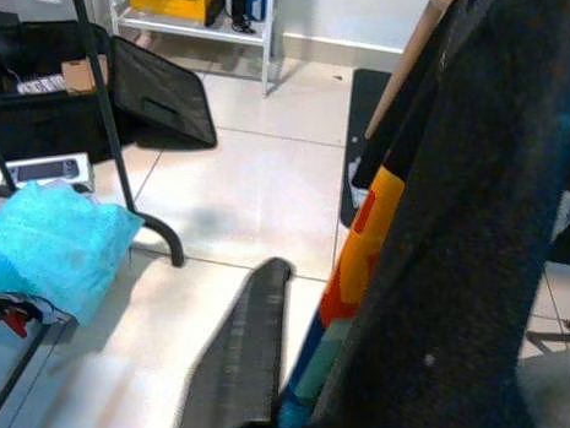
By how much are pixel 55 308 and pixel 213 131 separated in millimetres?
896

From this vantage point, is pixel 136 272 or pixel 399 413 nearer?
pixel 399 413

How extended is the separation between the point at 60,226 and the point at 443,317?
108.2 cm

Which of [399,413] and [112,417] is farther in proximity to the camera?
[112,417]

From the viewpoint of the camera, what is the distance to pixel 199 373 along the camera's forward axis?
7.6 cm

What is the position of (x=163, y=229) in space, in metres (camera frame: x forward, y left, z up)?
(1.196, 0.288, -0.038)

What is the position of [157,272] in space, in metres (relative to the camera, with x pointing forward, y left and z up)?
(1.237, 0.313, -0.145)

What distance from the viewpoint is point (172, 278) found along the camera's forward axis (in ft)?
4.013

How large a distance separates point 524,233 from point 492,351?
0.059 feet

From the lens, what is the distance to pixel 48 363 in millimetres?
1040

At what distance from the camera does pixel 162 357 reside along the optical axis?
1057mm

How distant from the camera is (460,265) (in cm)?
7.5

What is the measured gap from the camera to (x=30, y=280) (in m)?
0.937

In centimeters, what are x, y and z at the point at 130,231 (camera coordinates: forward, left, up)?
(114.9, 35.2, -3.9)

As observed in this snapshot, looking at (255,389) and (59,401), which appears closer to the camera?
(255,389)

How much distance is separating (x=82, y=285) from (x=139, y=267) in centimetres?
25.9

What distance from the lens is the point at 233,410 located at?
0.226ft

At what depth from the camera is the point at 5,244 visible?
0.961 meters

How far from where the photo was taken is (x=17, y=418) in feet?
3.102

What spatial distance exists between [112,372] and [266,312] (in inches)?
41.53

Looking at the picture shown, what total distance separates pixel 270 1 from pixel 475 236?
5.788 ft
